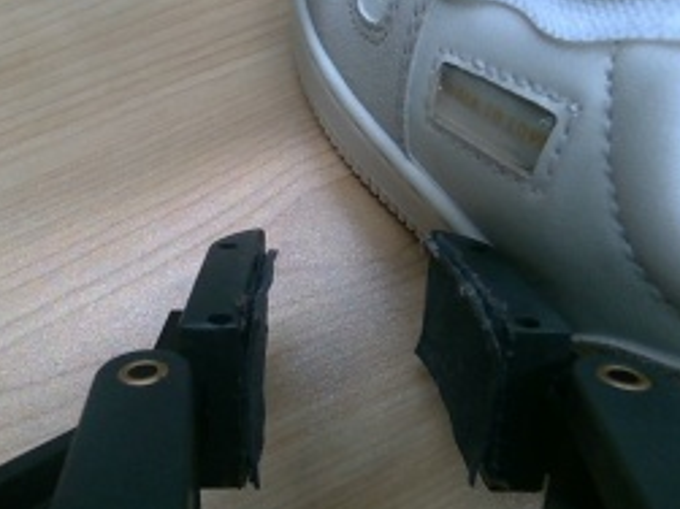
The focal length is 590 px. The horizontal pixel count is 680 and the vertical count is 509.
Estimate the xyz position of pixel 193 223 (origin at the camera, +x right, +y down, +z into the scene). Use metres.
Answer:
(-0.032, -0.007, 0.126)

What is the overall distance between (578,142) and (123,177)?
9.5 centimetres

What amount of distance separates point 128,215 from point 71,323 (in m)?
0.027

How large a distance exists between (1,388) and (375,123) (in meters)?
0.090

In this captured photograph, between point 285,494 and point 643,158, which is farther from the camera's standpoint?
point 285,494

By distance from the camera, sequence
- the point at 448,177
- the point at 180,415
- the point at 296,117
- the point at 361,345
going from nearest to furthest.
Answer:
the point at 180,415, the point at 448,177, the point at 361,345, the point at 296,117

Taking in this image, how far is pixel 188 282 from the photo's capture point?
120mm

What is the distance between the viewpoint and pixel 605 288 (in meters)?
0.083

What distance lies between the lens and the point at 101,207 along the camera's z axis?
0.417 feet

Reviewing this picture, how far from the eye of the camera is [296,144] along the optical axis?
13.7 centimetres

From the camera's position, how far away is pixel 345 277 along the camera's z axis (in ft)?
0.405

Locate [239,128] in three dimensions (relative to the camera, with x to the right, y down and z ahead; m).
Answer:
(-0.024, -0.030, 0.139)

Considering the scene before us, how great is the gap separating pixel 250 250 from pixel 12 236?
6.5 cm

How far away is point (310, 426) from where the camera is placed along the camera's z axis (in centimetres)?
11.0

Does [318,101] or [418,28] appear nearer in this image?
[418,28]

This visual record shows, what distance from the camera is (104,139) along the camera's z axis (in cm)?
13.5

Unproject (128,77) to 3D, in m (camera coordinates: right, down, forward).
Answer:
(-0.054, -0.045, 0.144)

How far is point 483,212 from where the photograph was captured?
0.088m

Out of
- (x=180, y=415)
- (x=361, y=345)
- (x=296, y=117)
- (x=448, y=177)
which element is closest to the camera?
(x=180, y=415)

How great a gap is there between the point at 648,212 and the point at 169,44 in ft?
0.394

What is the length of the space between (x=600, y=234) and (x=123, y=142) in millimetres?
103

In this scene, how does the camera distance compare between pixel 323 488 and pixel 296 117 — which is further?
pixel 296 117

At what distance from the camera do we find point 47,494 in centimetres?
6.3
